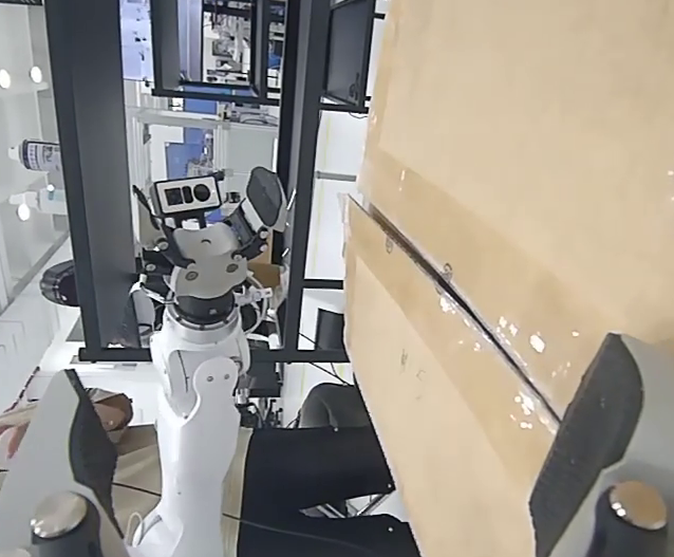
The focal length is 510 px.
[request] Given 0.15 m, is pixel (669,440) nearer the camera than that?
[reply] Yes
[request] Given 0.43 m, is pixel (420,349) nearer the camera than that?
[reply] Yes
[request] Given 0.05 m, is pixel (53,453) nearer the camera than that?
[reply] No
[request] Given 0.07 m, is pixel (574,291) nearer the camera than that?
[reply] No
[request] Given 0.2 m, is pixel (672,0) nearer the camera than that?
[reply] Yes
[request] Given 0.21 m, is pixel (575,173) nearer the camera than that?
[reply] Yes
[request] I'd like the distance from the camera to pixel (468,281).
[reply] 0.182 m
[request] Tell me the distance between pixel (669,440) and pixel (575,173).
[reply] 0.074 m
